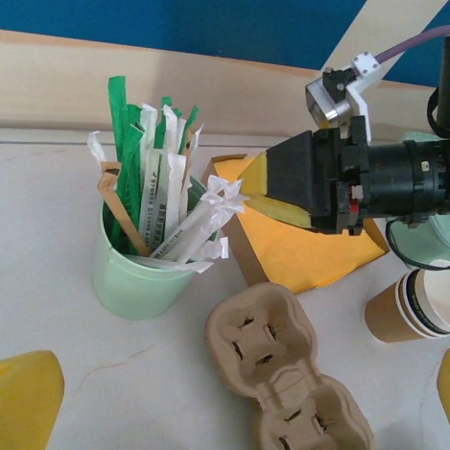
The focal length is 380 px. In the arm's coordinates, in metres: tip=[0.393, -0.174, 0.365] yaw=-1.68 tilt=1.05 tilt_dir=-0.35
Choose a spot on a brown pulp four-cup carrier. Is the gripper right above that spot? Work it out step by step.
Brown pulp four-cup carrier: pixel (282, 384)
Going straight down, the gripper lands at: (117, 436)
Offset right in the image ≈ 0.142 m
Offset up in the image ≈ 0.044 m
Image right, in the arm's axes = (cos(yaw), sin(yaw)) = (cos(-1.68), sin(-1.68)) = (-0.109, -0.994)
Image up, in the arm's axes = (-sin(yaw), cos(yaw)) = (0.994, -0.109)
Move = offset right × image right + offset up × image up = 0.142 × (-0.109, -0.994) + 0.044 × (0.994, -0.109) = (0.028, -0.146) m
Target = tip + move = (0.393, -0.174) + (0.028, -0.146) = (0.421, -0.320) m
Length of the move = √(0.028² + (-0.146)²) = 0.149 m
Lined up (within 0.02 m)? 0.149 ≥ 0.02, so no
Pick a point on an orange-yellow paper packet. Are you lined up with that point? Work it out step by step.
Orange-yellow paper packet: pixel (310, 253)
Going straight down, the gripper lands at: (117, 436)
Offset right in the image ≈ 0.215 m
Offset up in the image ≈ 0.221 m
Image right, in the arm's axes = (cos(yaw), sin(yaw)) = (cos(-1.68), sin(-1.68)) = (-0.109, -0.994)
Image up, in the arm's axes = (-sin(yaw), cos(yaw)) = (0.994, -0.109)
Move = offset right × image right + offset up × image up = 0.215 × (-0.109, -0.994) + 0.221 × (0.994, -0.109) = (0.196, -0.238) m
Target = tip + move = (0.393, -0.174) + (0.196, -0.238) = (0.589, -0.412) m
Length of the move = √(0.196² + (-0.238)²) = 0.308 m
Lined up (within 0.02 m)? 0.308 ≥ 0.02, so no
